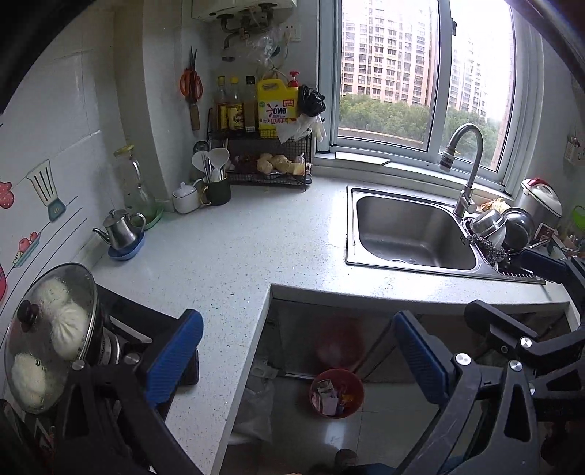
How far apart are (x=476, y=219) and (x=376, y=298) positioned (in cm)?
57.6

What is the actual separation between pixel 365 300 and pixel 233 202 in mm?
519

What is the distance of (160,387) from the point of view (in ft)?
0.207

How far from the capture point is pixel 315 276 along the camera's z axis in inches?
18.77

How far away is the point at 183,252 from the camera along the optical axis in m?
0.530

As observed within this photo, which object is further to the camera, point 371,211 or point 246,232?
point 371,211

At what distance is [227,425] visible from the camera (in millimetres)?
248

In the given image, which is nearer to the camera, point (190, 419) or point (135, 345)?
point (190, 419)

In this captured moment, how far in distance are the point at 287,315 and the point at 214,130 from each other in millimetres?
715

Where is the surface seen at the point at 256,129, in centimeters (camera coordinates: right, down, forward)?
(-14.4, -41.9, 72.7)

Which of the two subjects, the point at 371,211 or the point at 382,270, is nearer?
the point at 382,270

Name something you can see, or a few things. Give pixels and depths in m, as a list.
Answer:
- speckled white L-shaped counter (234, 256): 0.522 m

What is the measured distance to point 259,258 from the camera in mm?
518

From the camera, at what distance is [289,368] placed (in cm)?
86.9

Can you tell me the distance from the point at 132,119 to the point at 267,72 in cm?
48.4

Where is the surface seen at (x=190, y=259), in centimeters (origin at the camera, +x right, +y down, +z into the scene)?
(-26.1, 3.7, 50.8)

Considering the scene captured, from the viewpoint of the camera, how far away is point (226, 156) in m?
0.672

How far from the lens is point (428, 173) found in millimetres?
781
